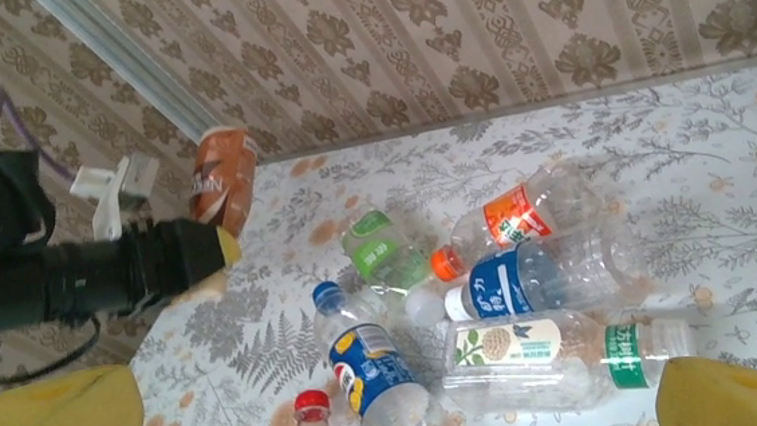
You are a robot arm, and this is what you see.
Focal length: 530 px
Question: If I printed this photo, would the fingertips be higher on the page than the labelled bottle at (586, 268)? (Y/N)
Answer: N

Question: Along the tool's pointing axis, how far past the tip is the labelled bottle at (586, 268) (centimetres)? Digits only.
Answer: 22.2

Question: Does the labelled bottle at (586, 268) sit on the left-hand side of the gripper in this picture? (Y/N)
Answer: N

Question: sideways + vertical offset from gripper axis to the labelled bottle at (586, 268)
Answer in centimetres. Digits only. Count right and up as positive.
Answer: [13.0, -12.5]

